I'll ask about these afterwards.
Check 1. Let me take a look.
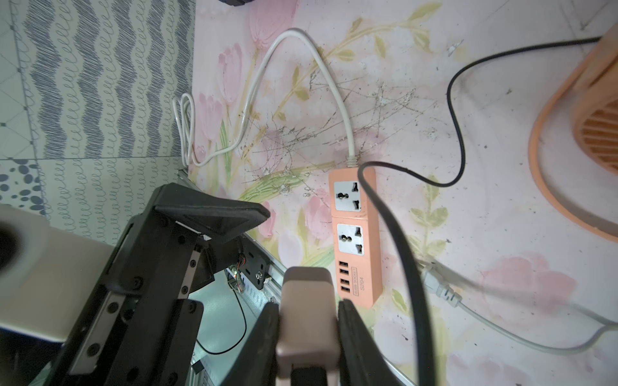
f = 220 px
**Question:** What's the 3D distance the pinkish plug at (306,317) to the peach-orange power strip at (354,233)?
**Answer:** 19.0 cm

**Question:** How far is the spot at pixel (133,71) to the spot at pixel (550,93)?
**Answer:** 66.4 cm

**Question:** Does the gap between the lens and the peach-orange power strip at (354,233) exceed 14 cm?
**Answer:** yep

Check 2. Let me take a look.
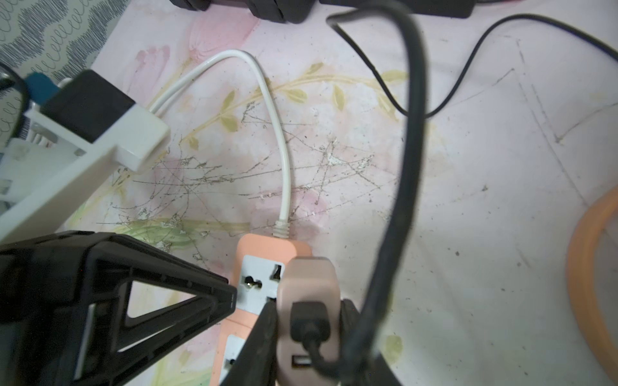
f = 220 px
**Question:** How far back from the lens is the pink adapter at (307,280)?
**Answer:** 8.6 cm

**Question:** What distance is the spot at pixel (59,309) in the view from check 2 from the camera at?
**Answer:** 8.8 cm

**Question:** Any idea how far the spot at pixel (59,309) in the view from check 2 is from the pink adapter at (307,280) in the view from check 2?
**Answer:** 10.2 cm

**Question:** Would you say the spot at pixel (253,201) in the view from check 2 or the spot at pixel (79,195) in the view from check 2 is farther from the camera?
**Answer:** the spot at pixel (253,201) in the view from check 2

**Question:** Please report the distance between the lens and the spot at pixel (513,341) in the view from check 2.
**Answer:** 12.4 cm

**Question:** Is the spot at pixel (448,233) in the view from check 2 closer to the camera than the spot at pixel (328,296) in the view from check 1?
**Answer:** nope

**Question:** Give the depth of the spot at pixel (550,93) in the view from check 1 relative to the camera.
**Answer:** 17.0 cm

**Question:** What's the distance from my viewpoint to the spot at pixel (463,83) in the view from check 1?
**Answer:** 20.3 cm

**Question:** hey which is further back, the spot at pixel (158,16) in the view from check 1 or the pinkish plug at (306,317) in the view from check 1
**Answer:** the spot at pixel (158,16) in the view from check 1

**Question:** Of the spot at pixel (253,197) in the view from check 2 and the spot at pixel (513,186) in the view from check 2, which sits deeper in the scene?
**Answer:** the spot at pixel (253,197) in the view from check 2

